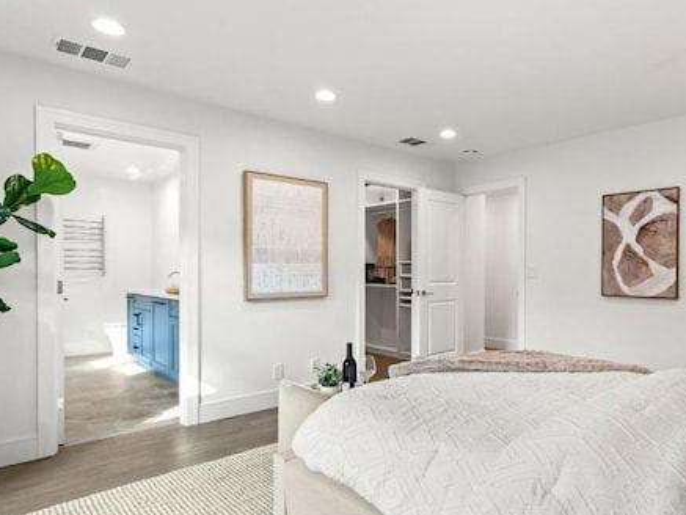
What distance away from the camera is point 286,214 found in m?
4.32

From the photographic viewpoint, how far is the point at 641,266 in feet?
12.9

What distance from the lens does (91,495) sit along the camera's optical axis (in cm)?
265

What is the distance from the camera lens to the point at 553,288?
4.61 meters

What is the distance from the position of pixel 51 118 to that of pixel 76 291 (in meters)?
4.39

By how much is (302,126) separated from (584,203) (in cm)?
279

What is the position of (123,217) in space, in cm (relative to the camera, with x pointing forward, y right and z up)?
(746, -320, 58)

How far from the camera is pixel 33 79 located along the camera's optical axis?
3311mm

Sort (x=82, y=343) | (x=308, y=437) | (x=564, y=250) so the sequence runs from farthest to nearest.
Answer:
(x=82, y=343) > (x=564, y=250) > (x=308, y=437)

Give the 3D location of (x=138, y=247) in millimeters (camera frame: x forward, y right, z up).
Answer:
(7583, -3037, 145)

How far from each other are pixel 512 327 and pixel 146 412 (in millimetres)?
5003

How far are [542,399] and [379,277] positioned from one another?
17.4ft

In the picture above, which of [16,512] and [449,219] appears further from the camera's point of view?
[449,219]

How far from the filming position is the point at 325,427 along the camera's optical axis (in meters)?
1.71

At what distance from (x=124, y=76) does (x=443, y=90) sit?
2235mm

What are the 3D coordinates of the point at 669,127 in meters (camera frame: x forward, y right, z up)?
(3.82, 2.81, 1.12)

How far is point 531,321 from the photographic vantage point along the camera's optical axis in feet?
15.6

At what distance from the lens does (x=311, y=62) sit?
3.12 metres

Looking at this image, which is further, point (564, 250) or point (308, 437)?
point (564, 250)

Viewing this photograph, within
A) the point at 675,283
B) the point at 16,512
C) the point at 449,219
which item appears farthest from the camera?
the point at 449,219

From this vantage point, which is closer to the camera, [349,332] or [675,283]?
[675,283]

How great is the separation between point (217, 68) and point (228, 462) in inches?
100

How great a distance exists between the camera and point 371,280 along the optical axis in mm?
7070
